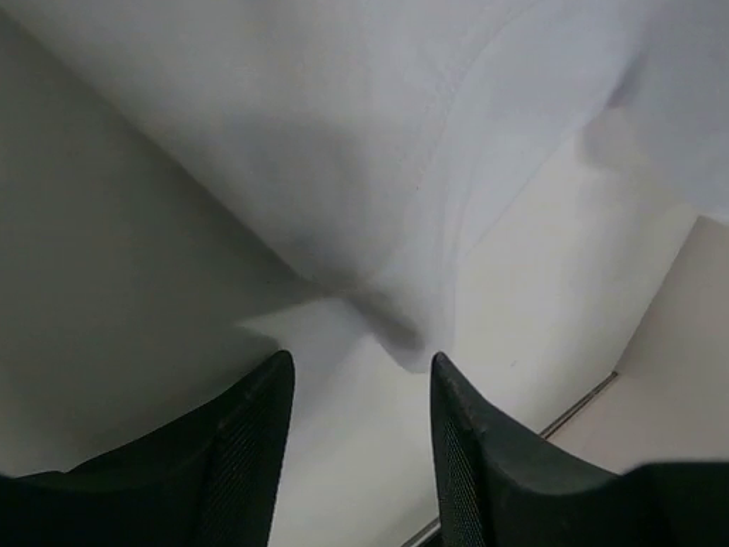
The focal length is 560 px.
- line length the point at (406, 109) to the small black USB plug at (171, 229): not found
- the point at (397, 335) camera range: 184 mm
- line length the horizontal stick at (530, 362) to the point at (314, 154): no horizontal stick in this image
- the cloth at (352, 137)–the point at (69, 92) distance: 59 mm
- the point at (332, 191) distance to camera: 128 mm
